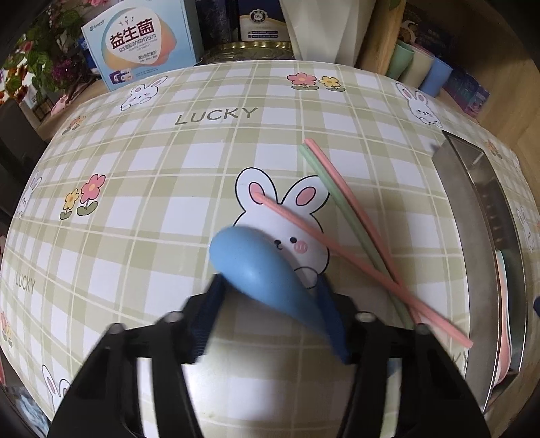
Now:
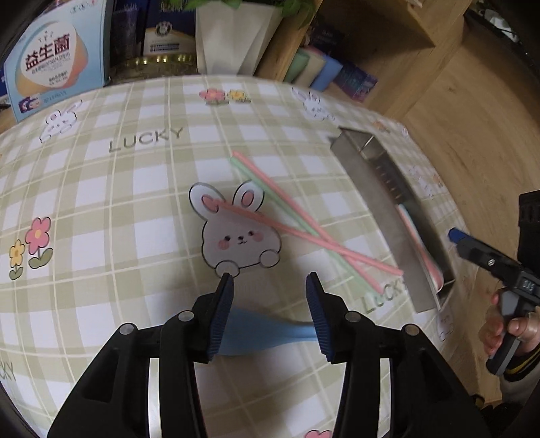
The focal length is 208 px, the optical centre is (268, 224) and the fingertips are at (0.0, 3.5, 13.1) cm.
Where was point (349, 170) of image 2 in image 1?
[449, 191]
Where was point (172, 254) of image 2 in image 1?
[193, 238]
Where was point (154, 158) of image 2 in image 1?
[215, 135]
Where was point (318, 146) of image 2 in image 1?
[417, 152]
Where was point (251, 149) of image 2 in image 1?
[330, 140]
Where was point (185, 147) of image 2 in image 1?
[252, 128]
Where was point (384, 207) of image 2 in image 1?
[481, 251]
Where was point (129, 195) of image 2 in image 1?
[177, 168]
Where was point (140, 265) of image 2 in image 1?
[160, 240]
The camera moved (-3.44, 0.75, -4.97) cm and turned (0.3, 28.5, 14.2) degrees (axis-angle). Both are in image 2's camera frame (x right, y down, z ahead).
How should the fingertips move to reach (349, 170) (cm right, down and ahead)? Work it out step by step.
In image 1: (449, 191)
Lens distortion: too large to triangulate
Estimated depth ≈ 27.0 cm
Right of the camera ≈ 11.4 cm
Down from the camera ≈ -7.5 cm
From the fingertips = (right, down, depth) - fingertips = (11.4, -7.5, 27.0) - (0.0, 3.5, 13.1) = (11.4, -11.0, 13.9) cm
Between the fingers? no
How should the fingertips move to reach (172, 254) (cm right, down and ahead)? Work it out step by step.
In image 1: (193, 238)
Lens distortion: small
Without the rotation = (193, 238) rotated by (-0.3, -28.5, -14.2) degrees = (46, 287)
Parallax in x = 46 - 172 = -126 px
Pixels from centre = 46 - 268 = -222 px
Depth = (focal length × move right - pixels from centre × move ahead) / parallax = (208 × (-3.44) - (-222) × (-4.97)) / (-126) = (-715.52 - 1103.34) / (-126) = -1818.86 / (-126) = 14.4 cm
Right of the camera ≈ -7.2 cm
Down from the camera ≈ 2.3 cm
From the fingertips = (right, down, depth) - fingertips = (-7.2, 2.3, 14.4) - (0.0, 3.5, 13.1) = (-7.2, -1.2, 1.3) cm
Between the fingers? no
